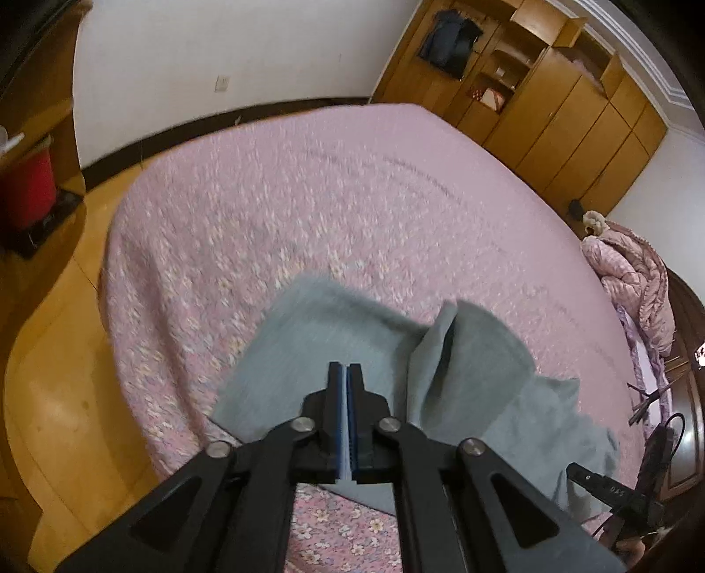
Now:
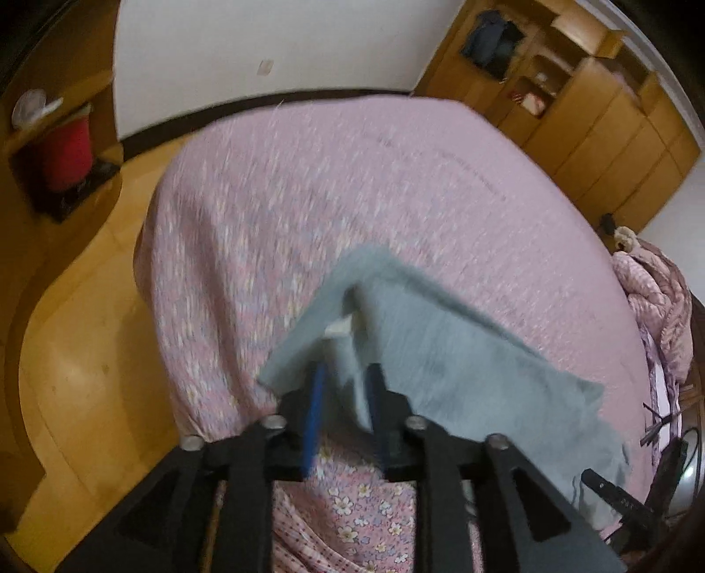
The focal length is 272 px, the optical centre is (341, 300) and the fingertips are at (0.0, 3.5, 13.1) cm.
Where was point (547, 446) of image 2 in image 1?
[523, 450]
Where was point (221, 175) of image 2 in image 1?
[164, 215]
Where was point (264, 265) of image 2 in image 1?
[207, 306]
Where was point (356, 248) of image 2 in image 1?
[295, 279]
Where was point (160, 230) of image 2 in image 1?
[112, 275]
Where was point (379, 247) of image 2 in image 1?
[319, 275]
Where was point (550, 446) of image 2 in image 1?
[526, 450]
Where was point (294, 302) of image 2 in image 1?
[237, 340]
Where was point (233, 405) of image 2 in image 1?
[194, 441]
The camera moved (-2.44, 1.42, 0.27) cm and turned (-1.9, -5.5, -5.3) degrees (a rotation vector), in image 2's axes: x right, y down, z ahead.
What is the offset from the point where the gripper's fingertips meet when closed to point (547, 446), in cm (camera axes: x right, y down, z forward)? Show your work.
In image 1: (523, 450)
Lens distortion: large, but it has little effect on this depth
With the camera's turn undone = (523, 450) rotated by (1.9, 5.5, 5.3) degrees = (544, 466)
Parallax in y = 466 - 446 = 20 px
Pixels from centre = 466 - 300 = 166 px
Depth = (focal length · move down - pixels from centre · move ahead) / parallax = (272 · 1.42 - 166 · 0.27) / 20 = (386.24 - 44.82) / 20 = 341.42 / 20 = 17.1 cm
Right of the camera ≈ 19.3 cm
Down from the camera ≈ 13.7 cm
Offset = (right, down, depth) - fingertips = (19.3, 13.7, 17.1) - (0.0, 3.5, 13.1) = (19.3, 10.2, 4.0) cm
Between the fingers? no
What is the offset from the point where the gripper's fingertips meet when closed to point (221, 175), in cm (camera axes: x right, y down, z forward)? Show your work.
In image 1: (164, 215)
Lens distortion: large, but it has little effect on this depth
With the camera's turn undone = (164, 215) rotated by (1.9, 5.5, 5.3) degrees = (206, 196)
Parallax in y = 196 - 175 = 21 px
Pixels from centre = 196 - 300 = -104 px
Depth = (focal length · move down - pixels from centre · move ahead) / parallax = (272 · 1.42 - (-104) · 0.27) / 21 = (386.24 - (-28.08)) / 21 = 414.32 / 21 = 19.7 cm
Right of the camera ≈ -10.2 cm
Down from the camera ≈ -10.6 cm
Offset = (right, down, depth) - fingertips = (-10.2, -10.6, 19.7) - (0.0, 3.5, 13.1) = (-10.2, -14.1, 6.6) cm
Between the fingers? no
